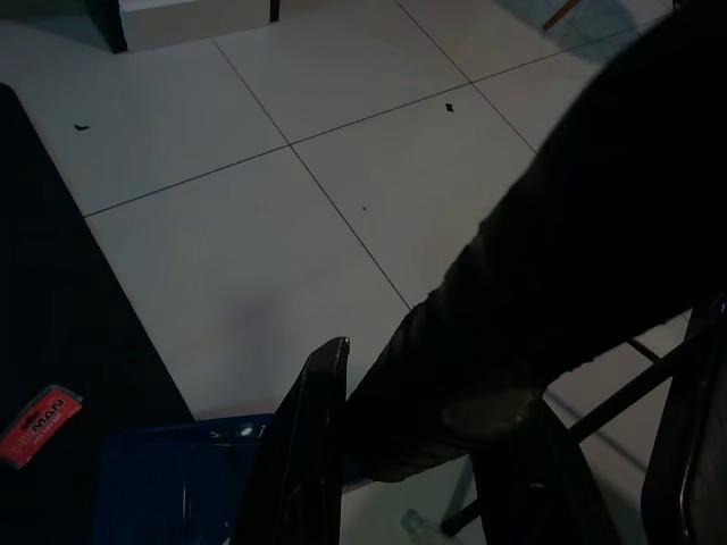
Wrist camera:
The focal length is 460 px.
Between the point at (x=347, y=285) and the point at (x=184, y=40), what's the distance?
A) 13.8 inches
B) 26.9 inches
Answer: B) 26.9 inches
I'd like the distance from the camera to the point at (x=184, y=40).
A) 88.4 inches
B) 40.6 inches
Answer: B) 40.6 inches
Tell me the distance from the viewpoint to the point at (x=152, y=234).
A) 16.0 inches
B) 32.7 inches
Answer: B) 32.7 inches
